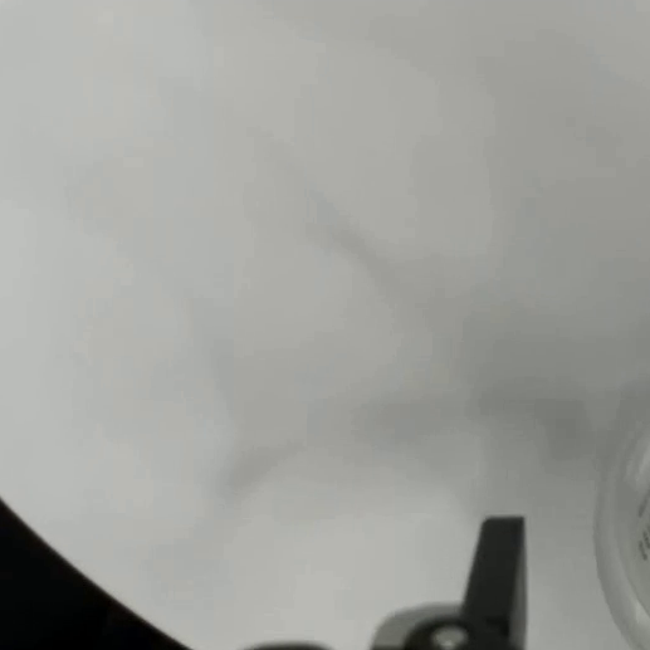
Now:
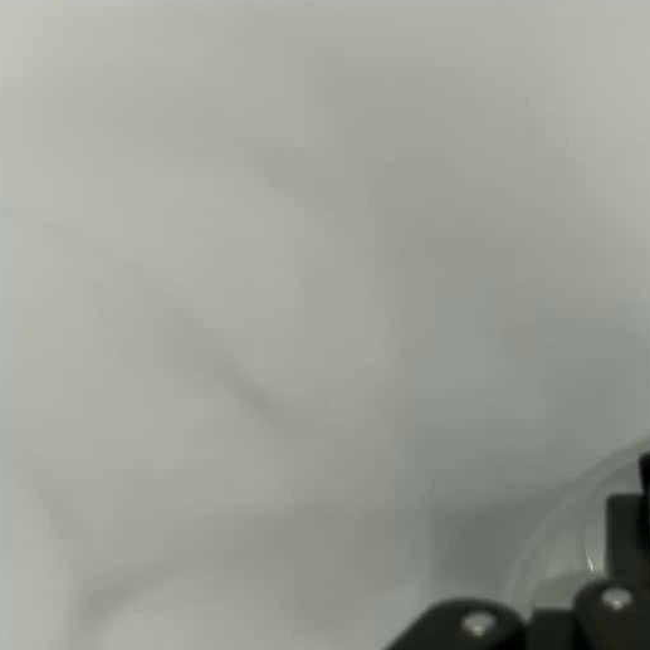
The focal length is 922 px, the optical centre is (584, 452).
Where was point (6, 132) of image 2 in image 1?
[172, 42]
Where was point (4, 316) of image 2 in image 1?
[173, 210]
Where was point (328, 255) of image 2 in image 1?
[454, 158]
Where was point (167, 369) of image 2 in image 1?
[312, 260]
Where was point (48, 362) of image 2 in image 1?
[210, 252]
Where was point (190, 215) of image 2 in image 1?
[332, 120]
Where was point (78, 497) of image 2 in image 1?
[236, 372]
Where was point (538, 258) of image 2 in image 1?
[645, 163]
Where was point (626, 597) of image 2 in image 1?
on the gripper
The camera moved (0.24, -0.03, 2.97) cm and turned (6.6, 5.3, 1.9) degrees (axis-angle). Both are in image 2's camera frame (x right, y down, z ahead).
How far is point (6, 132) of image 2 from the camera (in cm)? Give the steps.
Same point in image 1: (172, 42)
Lens distortion: small
With the camera's turn undone = (172, 42) rotated by (-6.6, -5.3, -1.9) degrees = (74, 163)
Shift in x = 74 - 6 = 68 px
Pixels from centre = 74 - 584 = -510 px
Depth = (focal length · move right - pixels from centre · move ahead) / shift = (922 · 0.24 - (-510) · 2.97) / 68 = (221.28 - (-1514.7)) / 68 = 1735.98 / 68 = 25.5 cm
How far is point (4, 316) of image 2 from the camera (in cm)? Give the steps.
Same point in image 1: (173, 210)
Lens distortion: small
With the camera's turn undone = (173, 210) rotated by (-6.6, -5.3, -1.9) degrees = (71, 327)
Shift in x = 71 - 4 = 67 px
Pixels from centre = 71 - 584 = -513 px
Depth = (focal length · move right - pixels from centre · move ahead) / shift = (922 · 0.24 - (-513) · 2.97) / 67 = (221.28 - (-1523.61)) / 67 = 1744.89 / 67 = 26.0 cm
